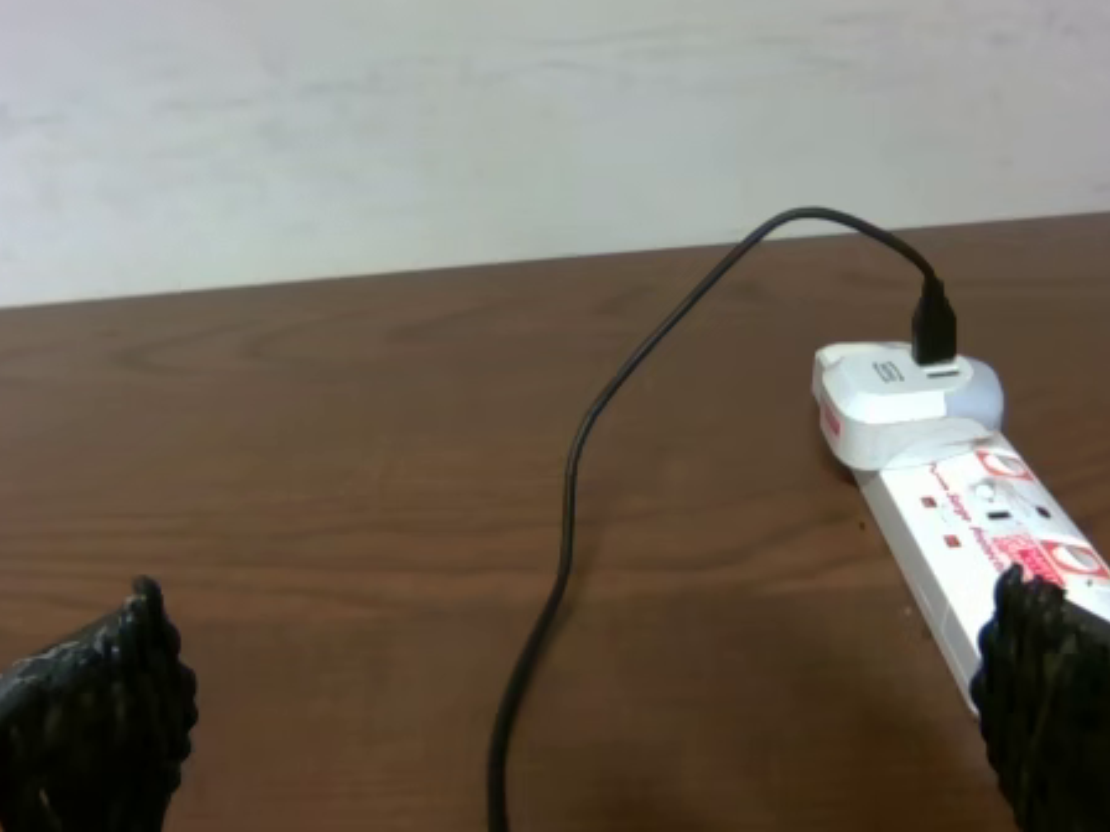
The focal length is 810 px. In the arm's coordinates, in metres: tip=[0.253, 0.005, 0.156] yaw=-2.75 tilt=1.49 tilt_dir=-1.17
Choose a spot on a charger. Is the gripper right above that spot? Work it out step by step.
Charger: pixel (573, 471)
Where the gripper would land: below the image
Offset right in the image: about -0.018 m
Offset up in the image: about 0.250 m
Image right, in the arm's axes = (cos(yaw), sin(yaw)) = (cos(-2.75), sin(-2.75)) = (-0.924, -0.382)
Image up, in the arm's axes = (-sin(yaw), cos(yaw)) = (0.382, -0.924)
Move = offset right * image right + offset up * image up = -0.018 * (-0.924, -0.382) + 0.250 * (0.382, -0.924) = (0.112, -0.224) m
Target = tip + move = (0.253, 0.005) + (0.112, -0.224) = (0.365, -0.219) m
Distance to move = sqrt(0.112^2 + (-0.224)^2) = 0.250 m
Lined up (within 0.02 m)? 0.250 >= 0.02, so no
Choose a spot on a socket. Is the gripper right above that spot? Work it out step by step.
Socket: pixel (997, 516)
Where the gripper would land: below the image
Offset right in the image: about 0.147 m
Offset up in the image: about 0.178 m
Image right, in the arm's axes = (cos(yaw), sin(yaw)) = (cos(-2.75), sin(-2.75)) = (-0.924, -0.382)
Image up, in the arm's axes = (-sin(yaw), cos(yaw)) = (0.382, -0.924)
Move = offset right * image right + offset up * image up = 0.147 * (-0.924, -0.382) + 0.178 * (0.382, -0.924) = (-0.068, -0.221) m
Target = tip + move = (0.253, 0.005) + (-0.068, -0.221) = (0.185, -0.216) m
Distance to move = sqrt((-0.068)^2 + (-0.221)^2) = 0.231 m
Lined up (within 0.02 m)? 0.231 >= 0.02, so no
